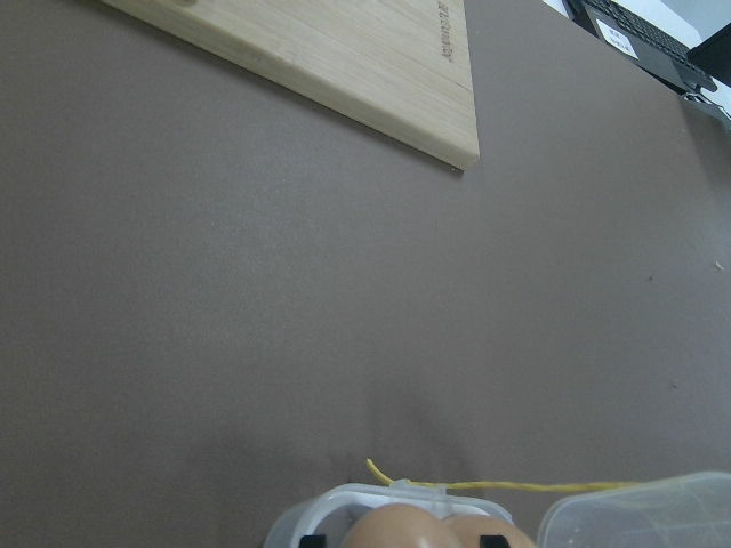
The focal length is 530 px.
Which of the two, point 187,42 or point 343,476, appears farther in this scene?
point 187,42

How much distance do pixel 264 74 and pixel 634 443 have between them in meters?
0.323

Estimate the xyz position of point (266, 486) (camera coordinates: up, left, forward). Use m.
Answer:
(-0.083, 0.039, 0.209)

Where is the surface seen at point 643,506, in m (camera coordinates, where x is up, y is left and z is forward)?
(-0.079, -0.096, 0.182)

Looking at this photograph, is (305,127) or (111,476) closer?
(111,476)

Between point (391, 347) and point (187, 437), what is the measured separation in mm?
109

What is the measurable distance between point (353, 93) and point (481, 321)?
0.156 metres

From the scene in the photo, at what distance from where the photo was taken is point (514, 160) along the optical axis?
414mm

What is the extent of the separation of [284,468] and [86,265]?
0.113 metres

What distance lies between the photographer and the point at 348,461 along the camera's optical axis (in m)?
0.232

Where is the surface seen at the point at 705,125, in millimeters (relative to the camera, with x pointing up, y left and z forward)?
(206, -458, 714)

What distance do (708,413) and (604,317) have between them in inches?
4.60

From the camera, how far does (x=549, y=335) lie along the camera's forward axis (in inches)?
13.52

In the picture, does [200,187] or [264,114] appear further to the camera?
[264,114]

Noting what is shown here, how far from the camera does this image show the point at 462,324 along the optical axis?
1.002 ft

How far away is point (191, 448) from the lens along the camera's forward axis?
7.91 inches

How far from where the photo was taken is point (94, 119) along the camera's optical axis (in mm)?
239

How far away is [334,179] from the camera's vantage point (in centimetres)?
30.2

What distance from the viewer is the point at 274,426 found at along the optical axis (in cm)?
22.2

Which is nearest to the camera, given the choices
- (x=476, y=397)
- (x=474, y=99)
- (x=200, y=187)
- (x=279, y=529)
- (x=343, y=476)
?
(x=279, y=529)

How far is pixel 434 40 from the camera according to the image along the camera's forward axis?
395 millimetres

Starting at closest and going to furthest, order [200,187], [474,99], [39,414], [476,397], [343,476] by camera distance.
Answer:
1. [39,414]
2. [343,476]
3. [200,187]
4. [476,397]
5. [474,99]

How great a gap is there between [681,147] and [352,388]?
1.872ft
